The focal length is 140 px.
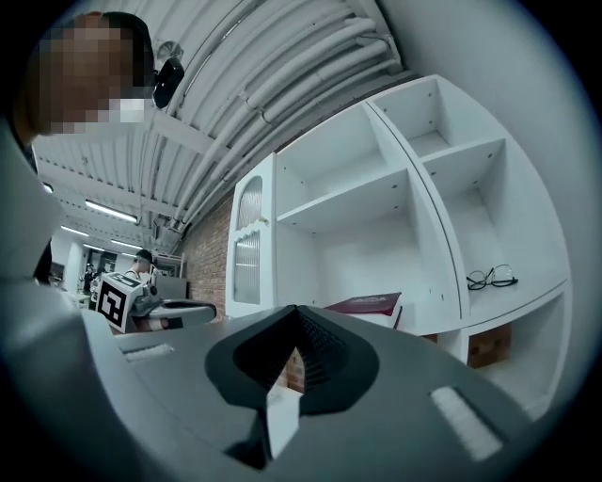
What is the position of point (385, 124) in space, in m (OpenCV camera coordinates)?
(0.224, -0.305, 0.287)

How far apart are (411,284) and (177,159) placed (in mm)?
2464

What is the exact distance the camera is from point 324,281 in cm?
55.5

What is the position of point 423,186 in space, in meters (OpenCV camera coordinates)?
(0.240, -0.102, 0.219)

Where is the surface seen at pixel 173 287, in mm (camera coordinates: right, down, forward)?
(-1930, 740, 1659)

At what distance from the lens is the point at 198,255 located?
5.877ft

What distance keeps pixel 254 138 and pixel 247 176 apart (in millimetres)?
682

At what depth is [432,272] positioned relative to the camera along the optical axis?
26.6cm

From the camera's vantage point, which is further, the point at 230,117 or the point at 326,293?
the point at 230,117

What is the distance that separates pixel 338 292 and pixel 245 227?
17.12 inches

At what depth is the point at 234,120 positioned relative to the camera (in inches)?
32.23

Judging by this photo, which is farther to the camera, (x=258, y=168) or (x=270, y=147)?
(x=270, y=147)

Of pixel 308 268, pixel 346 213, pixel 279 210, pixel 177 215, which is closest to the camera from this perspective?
pixel 346 213

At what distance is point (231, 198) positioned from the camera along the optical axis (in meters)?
1.475

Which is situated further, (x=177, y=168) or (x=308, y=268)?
(x=177, y=168)

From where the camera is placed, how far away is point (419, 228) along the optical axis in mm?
304

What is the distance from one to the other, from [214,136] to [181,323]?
181.1 centimetres

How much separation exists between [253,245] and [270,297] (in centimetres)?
19.4

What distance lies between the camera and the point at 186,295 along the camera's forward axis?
6.012 ft

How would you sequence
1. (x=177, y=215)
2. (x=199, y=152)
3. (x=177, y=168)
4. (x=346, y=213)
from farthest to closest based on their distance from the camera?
(x=177, y=215) > (x=177, y=168) > (x=199, y=152) > (x=346, y=213)

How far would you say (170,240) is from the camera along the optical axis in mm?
2863

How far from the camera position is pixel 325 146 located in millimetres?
511

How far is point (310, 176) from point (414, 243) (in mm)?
536
